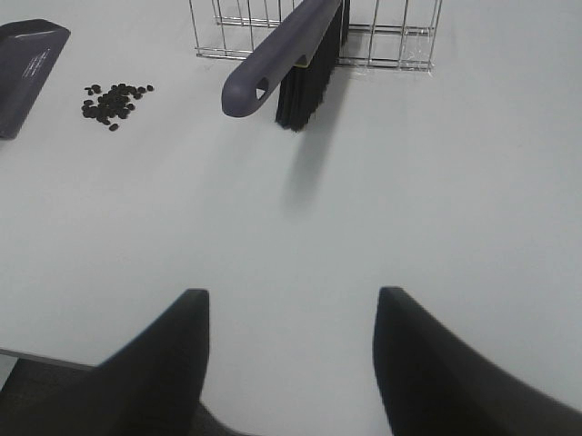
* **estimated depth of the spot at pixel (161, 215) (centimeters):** 43.5
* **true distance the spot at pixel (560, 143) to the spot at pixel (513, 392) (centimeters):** 47.8
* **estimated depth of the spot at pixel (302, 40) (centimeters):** 38.1
